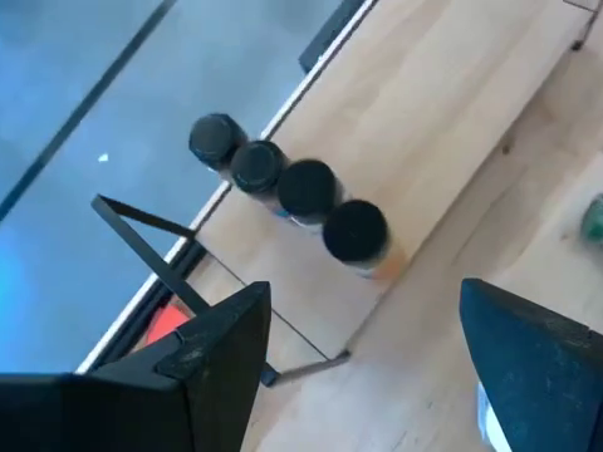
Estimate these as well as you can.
the spot at (528, 335) depth from viewpoint (centimetres):
7.3
the spot at (111, 396) depth from viewpoint (centimetres):
4.4
the spot at (480, 196) depth from viewpoint (centimetres):
39.3
the spot at (470, 271) depth from viewpoint (centimetres):
37.8
the spot at (327, 109) depth from viewpoint (centimetres):
42.3
the spot at (457, 163) depth from viewpoint (centimetres):
36.4
